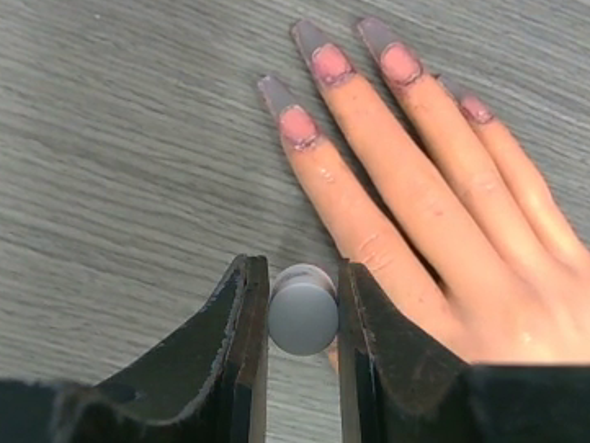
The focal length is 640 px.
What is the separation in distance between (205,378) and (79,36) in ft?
0.43

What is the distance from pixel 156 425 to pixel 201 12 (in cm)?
15.4

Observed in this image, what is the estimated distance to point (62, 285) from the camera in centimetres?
19.0

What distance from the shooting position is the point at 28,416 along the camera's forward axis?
36mm

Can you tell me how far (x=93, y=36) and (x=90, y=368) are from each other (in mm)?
97

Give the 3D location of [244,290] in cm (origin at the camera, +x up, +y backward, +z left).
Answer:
(-1.3, -12.4, 1.0)

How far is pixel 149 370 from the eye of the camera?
8.5 centimetres

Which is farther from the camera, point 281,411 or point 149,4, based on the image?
point 281,411

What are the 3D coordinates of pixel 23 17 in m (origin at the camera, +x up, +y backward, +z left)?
(0.057, -0.177, 0.075)

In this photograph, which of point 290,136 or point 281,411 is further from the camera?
point 281,411

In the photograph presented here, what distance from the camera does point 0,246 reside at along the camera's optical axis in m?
0.18

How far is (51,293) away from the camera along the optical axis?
0.19 meters

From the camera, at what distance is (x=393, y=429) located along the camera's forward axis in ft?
0.24

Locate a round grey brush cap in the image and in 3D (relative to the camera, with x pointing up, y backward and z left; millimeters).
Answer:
(303, 316), at (-20, -137, -2)

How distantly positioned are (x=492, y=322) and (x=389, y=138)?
0.06 metres

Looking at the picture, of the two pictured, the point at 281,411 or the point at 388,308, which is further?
the point at 281,411

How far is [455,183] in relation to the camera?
0.19 meters

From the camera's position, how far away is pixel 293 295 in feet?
0.45
